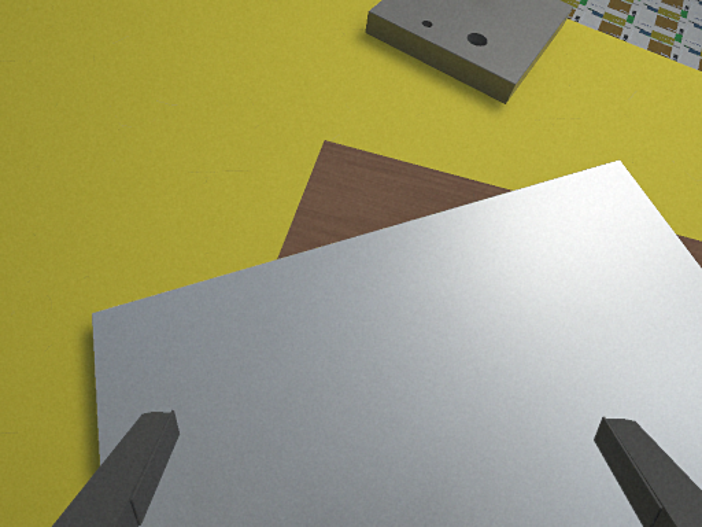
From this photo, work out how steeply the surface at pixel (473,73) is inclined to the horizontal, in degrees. 89
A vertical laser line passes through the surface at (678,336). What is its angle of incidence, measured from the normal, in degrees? 8
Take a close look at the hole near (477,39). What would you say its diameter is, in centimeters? 1.5
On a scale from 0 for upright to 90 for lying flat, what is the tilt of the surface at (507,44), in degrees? 90
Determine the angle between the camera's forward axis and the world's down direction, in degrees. 30
